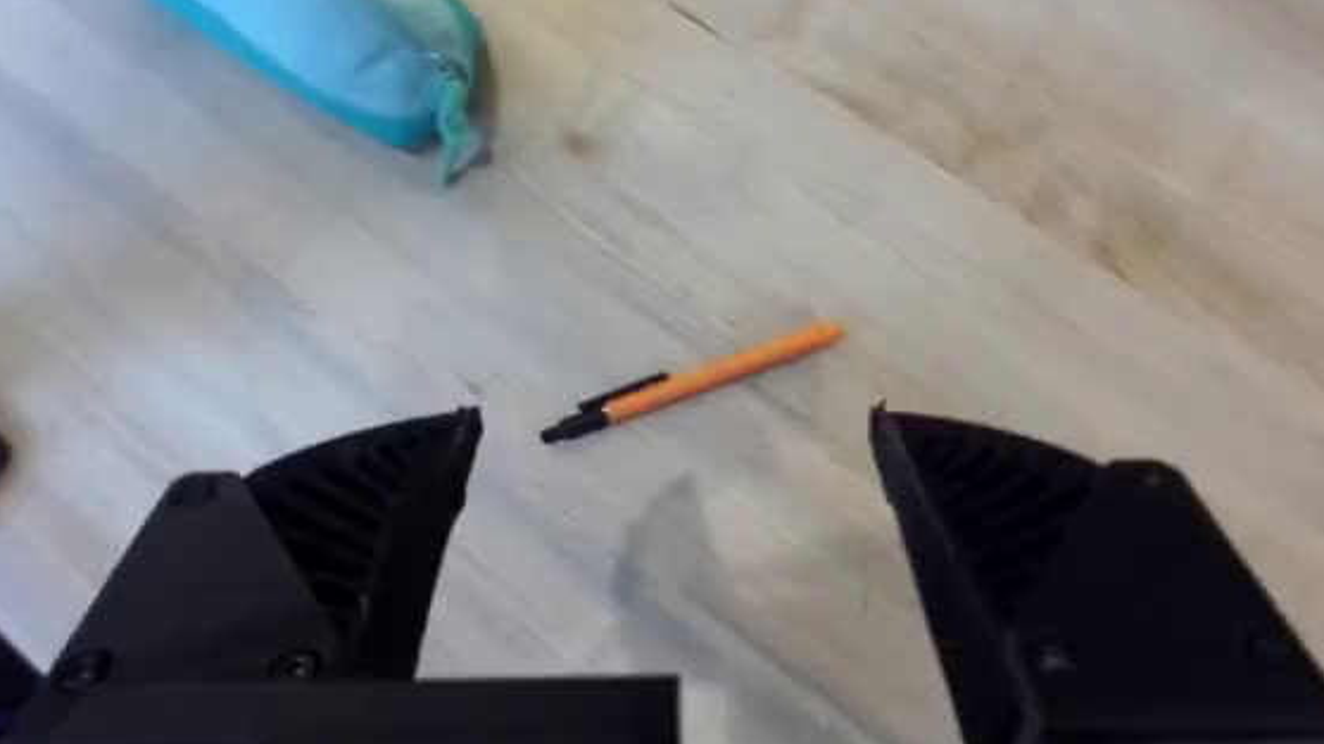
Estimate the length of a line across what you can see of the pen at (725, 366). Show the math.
True size ≈ 14.5 cm
Edges: (540, 434), (839, 326)
Size in the image = √((839 − 540)² + (434 − 326)²) = 318 px
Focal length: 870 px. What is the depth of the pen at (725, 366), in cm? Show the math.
Distance from the camera = focal length × true size / size in the image = 870 × 14.5 / 318 = 39.7 cm
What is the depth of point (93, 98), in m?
0.469
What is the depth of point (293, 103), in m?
0.452
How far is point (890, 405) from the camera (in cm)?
38.9
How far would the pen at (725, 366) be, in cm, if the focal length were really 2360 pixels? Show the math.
Distance from the camera = focal length × true size / size in the image = 2360 × 14.5 / 318 = 107.6 cm
